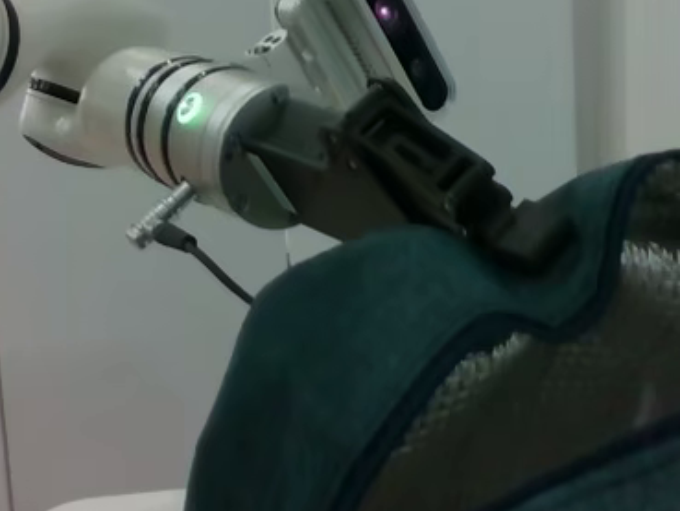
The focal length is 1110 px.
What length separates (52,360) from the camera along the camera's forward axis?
1.627 m

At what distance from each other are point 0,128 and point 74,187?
12.5 centimetres

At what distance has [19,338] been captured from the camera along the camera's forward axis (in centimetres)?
161.7

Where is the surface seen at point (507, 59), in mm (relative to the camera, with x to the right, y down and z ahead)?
(199, -232, 1308)

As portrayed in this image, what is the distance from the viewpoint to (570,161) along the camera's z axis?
1.321 meters

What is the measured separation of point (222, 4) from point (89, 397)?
616 mm

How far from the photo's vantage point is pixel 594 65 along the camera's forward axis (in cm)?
130.3

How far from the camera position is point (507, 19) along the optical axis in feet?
4.254

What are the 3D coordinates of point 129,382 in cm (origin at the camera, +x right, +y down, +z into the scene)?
(-30.3, 18.3, 163.6)

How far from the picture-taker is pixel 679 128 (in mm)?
1039

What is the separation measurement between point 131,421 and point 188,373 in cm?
11.2

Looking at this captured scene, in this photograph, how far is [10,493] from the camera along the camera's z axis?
1682 millimetres

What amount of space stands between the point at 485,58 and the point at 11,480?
0.933m

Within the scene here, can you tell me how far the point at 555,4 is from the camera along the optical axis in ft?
4.213

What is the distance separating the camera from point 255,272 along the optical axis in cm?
159.7

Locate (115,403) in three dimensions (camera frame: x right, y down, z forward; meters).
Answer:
(-0.325, 0.213, 1.645)
